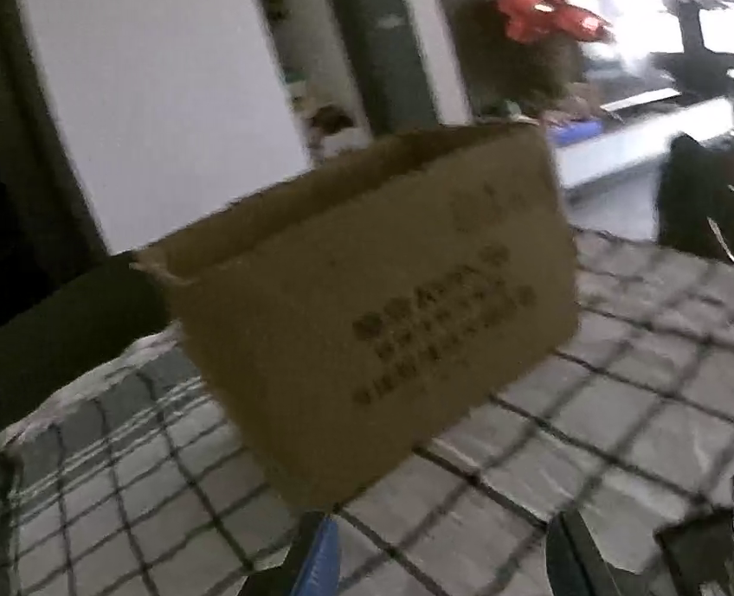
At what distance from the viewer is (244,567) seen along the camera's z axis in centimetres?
25.8

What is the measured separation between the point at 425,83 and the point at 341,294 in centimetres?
287.2

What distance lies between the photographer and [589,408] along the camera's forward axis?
0.924 feet

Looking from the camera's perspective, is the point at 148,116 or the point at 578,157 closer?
the point at 148,116

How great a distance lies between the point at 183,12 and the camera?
122.1 cm

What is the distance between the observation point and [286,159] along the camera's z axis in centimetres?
146.0

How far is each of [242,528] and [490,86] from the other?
2.631 m

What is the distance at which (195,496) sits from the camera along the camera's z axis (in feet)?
1.080

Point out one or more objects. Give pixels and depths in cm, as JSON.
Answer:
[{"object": "dark packet", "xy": [714, 572], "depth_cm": 15.6}]

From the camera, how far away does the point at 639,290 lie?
0.374 meters

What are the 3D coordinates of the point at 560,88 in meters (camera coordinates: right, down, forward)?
(0.967, -1.145, 2.539)

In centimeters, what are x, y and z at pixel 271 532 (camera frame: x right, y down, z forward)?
(-5.7, 12.9, 27.7)

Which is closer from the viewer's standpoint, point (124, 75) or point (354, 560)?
point (354, 560)

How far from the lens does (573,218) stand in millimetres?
2443

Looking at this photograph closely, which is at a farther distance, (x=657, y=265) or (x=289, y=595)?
(x=657, y=265)

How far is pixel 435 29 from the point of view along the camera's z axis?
2427 mm

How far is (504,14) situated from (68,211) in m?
2.213

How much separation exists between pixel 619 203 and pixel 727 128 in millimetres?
1378
